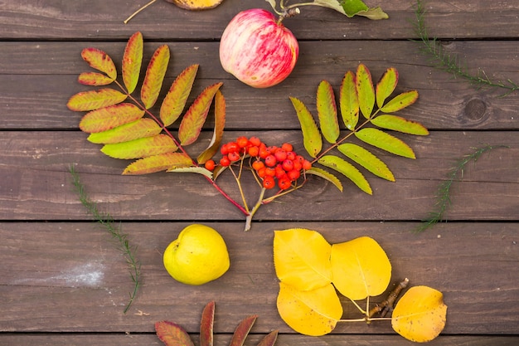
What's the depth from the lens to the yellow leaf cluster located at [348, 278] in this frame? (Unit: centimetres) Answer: 71.7 cm, roughly.
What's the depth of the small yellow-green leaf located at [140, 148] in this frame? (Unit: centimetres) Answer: 71.1 cm, roughly.
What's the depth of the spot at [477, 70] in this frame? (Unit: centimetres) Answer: 73.5 cm, roughly.
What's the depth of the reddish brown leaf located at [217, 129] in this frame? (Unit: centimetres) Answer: 71.3 cm, roughly.
